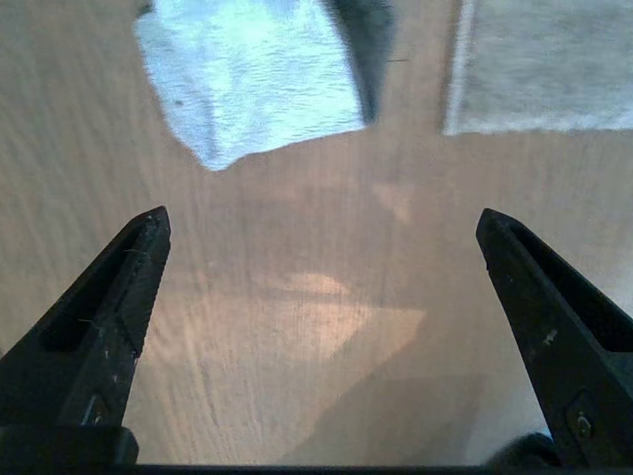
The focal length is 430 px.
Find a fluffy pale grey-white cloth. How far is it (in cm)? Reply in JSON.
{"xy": [260, 78], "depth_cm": 24.7}
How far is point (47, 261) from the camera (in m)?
0.354
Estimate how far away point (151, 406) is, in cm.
46.1
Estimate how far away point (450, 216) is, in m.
0.360
